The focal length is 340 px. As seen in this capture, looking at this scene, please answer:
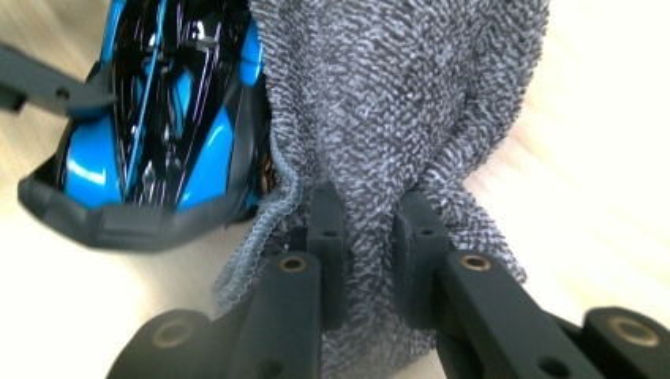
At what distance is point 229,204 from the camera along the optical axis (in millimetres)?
93

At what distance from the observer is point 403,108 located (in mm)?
75

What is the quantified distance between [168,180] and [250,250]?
0.04 m

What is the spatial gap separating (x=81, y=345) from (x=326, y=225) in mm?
110

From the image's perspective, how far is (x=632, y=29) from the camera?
5.27 inches

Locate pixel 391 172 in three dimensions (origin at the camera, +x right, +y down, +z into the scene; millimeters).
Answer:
(13, -4, 76)

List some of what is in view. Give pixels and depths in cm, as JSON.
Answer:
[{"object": "grey fuzzy cloth", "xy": [403, 95], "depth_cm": 7.5}, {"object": "car", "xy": [157, 119], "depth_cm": 10.4}]

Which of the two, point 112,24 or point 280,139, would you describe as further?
point 112,24

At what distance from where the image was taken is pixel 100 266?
0.12 m

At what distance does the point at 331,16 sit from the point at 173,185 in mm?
64

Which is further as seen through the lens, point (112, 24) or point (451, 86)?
point (112, 24)

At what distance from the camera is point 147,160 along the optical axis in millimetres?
102

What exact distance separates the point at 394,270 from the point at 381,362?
0.072 feet

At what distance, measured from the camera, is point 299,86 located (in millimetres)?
89

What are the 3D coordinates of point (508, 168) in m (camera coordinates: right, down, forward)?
(0.063, -0.008, 0.125)

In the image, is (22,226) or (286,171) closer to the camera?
(286,171)

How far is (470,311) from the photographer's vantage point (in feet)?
0.18

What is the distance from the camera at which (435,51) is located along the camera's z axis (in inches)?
2.95
